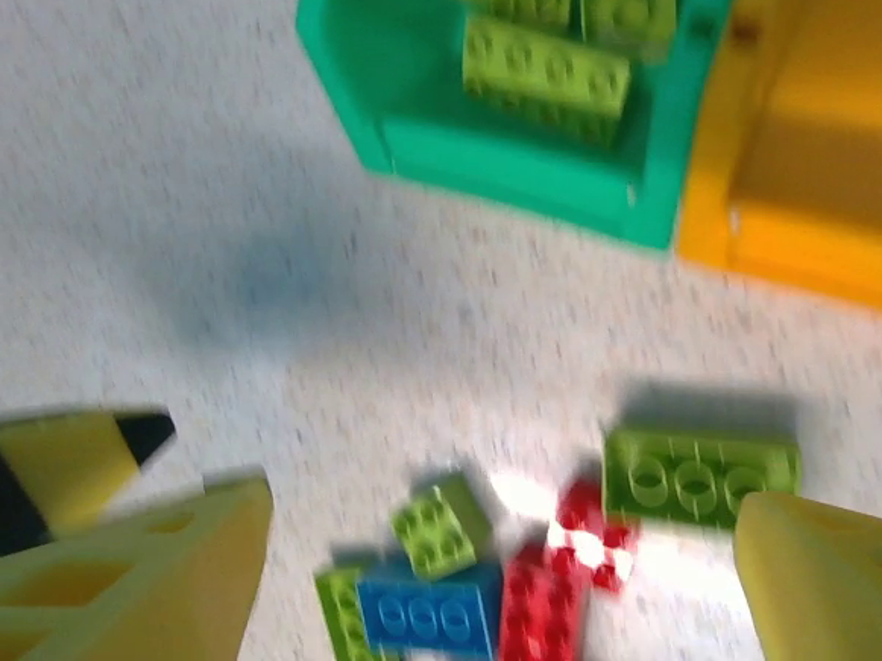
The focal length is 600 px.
Q1. left or right: which way does the blue brick at <428, 613> go to reach the orange bin at <850, 160>?
A1. Right

Q2. In this image, would the blue brick at <428, 613> be right or left of the long lime brick at <702, 476>?
A2. Left

Q3. Is the gripper's fingertip position short of the long lime brick at <702, 476> after moving 3.6 centimetres forward? Yes or no?
A3. Yes

